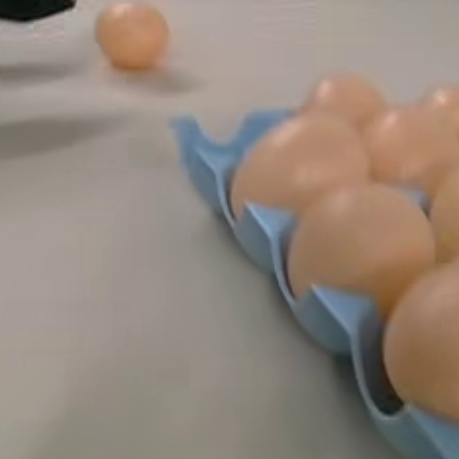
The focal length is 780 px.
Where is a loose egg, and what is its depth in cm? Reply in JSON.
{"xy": [132, 32], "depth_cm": 43.6}
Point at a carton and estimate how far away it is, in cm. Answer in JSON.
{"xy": [338, 318], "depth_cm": 20.0}
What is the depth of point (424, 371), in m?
0.169
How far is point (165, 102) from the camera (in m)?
0.414
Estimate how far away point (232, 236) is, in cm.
29.0
